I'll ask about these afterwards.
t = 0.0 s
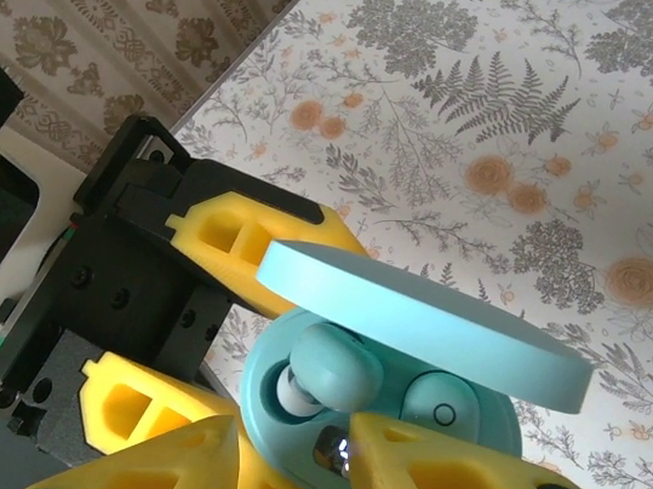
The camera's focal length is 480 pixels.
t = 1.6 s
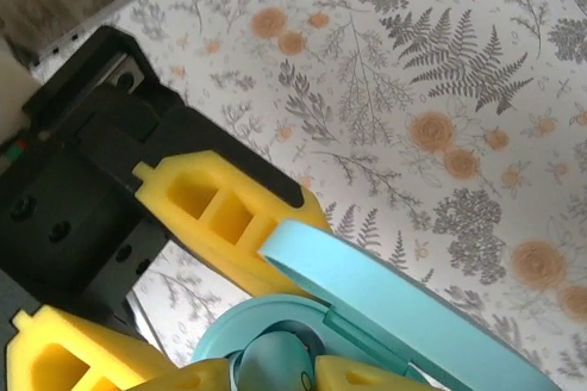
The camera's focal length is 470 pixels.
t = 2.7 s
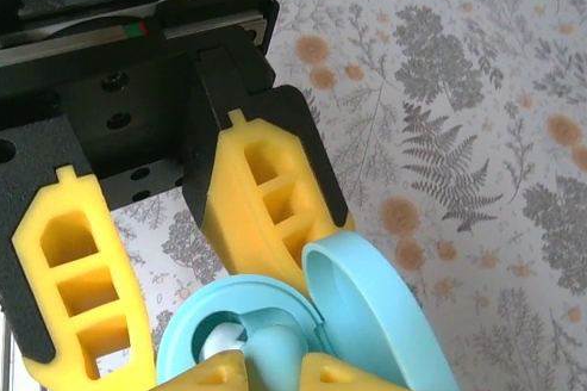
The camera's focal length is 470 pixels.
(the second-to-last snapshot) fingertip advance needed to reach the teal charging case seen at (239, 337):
0.9 cm
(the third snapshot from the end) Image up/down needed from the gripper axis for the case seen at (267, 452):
Down
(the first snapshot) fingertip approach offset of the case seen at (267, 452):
0.5 cm
